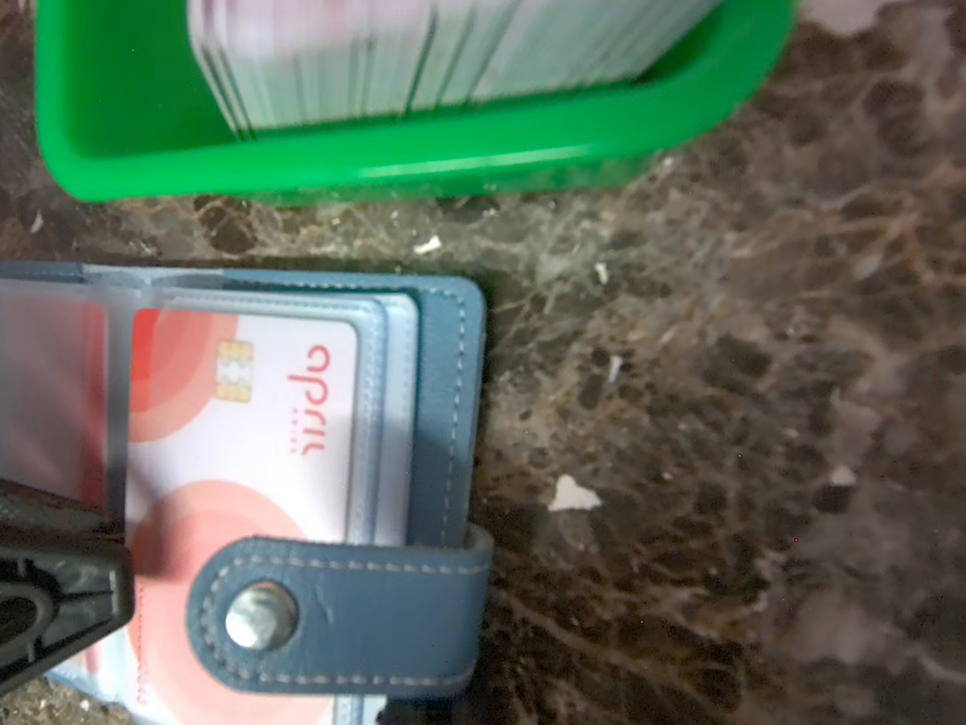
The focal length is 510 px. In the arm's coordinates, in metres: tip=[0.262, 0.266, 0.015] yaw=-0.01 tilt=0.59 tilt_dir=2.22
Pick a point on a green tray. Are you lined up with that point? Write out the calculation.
Green tray: pixel (133, 127)
Spot straight below the gripper: (445, 673)
Offset right in the image ~ -0.038 m
Offset up in the image ~ 0.090 m
Image right, in the arm's axes = (cos(yaw), sin(yaw)) = (cos(-0.01), sin(-0.01)) = (1.000, -0.010)
Image up, in the arm's axes = (-sin(yaw), cos(yaw)) = (0.010, 1.000)
Move = offset right * image right + offset up * image up = -0.038 * (1.000, -0.010) + 0.090 * (0.010, 1.000) = (-0.037, 0.090) m
Target = tip + move = (0.262, 0.266) + (-0.037, 0.090) = (0.225, 0.356) m
Distance to move = sqrt((-0.037)**2 + 0.090**2) = 0.097 m
Lined up (within 0.02 m)? 0.097 >= 0.02, so no
